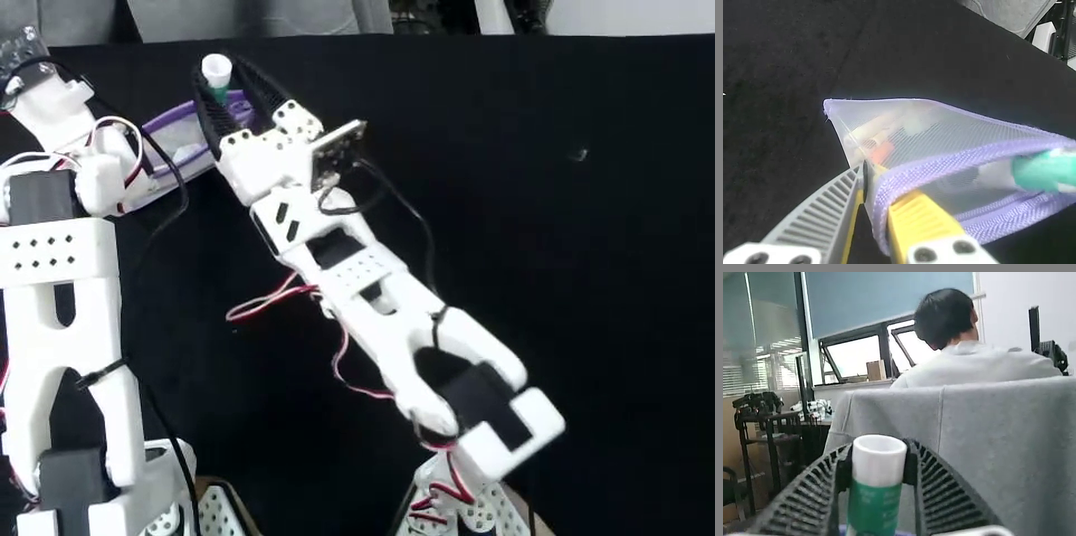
The range offset of the point at 763,491 beyond the glue stick at pixel 872,507 is 2.25 m.
The picture puts the point at 1020,386 at a depth of 0.46 m.
The picture puts the point at 814,390 at a depth of 3.22 m.
The point at 825,391 has a depth from the camera of 3.14 m.
